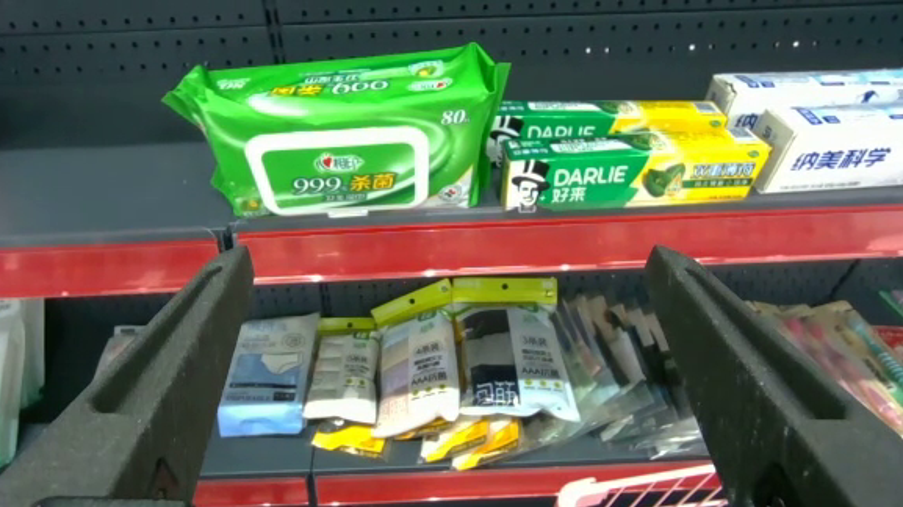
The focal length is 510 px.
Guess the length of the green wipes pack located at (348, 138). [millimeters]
181 millimeters
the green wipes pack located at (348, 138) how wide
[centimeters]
10.3 centimeters
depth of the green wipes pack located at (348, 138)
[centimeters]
32.1 centimeters
